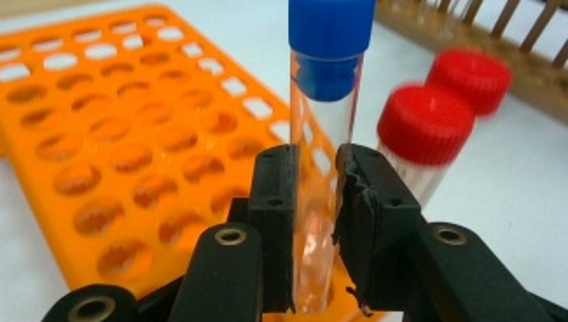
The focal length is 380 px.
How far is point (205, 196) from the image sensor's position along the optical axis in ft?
0.503

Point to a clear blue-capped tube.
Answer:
(325,130)

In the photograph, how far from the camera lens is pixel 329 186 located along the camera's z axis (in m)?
0.077

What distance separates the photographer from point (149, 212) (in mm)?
145

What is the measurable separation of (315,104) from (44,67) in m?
0.194

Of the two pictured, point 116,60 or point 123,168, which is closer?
point 123,168

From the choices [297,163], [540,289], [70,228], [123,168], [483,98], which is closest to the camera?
[297,163]

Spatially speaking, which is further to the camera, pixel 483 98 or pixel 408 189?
pixel 483 98

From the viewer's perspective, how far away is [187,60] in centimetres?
22.1

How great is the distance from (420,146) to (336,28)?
0.041 m

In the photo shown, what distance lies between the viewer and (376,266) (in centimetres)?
7.7

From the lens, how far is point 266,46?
33.8 cm

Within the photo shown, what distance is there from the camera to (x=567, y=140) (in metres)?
0.291

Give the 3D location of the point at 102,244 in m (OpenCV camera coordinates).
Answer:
(-0.064, 0.029, 0.133)

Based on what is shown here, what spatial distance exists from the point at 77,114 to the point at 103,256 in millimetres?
83

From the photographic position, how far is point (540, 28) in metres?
0.335

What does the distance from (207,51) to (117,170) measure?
4.09 inches

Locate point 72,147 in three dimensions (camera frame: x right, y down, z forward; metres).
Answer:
(-0.093, -0.006, 0.165)
